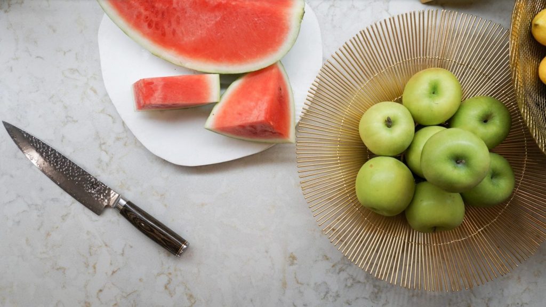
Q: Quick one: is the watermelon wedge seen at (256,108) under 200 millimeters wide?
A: Yes
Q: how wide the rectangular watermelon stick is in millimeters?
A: ~47 millimeters
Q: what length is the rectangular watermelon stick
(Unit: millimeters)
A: ~127 millimeters
